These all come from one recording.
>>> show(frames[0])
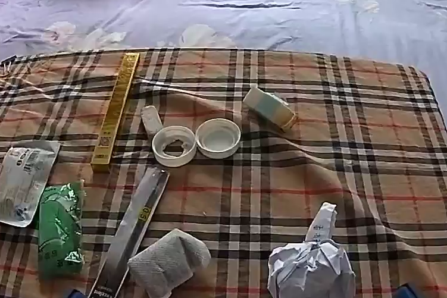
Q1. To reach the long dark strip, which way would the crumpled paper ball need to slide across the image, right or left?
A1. Left.

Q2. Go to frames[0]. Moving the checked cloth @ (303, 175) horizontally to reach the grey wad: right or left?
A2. Left.

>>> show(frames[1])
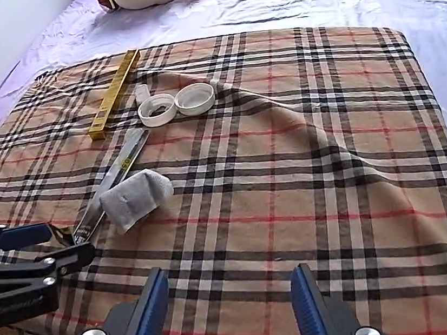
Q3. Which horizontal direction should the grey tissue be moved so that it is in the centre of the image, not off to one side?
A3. Right.

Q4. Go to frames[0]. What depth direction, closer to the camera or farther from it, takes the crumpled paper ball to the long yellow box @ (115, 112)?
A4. Farther.

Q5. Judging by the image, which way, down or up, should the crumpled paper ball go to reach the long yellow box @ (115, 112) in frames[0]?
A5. Up.

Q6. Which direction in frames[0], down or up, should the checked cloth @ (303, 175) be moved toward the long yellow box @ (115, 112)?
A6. Up.

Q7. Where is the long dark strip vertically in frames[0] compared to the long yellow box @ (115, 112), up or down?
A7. Down.

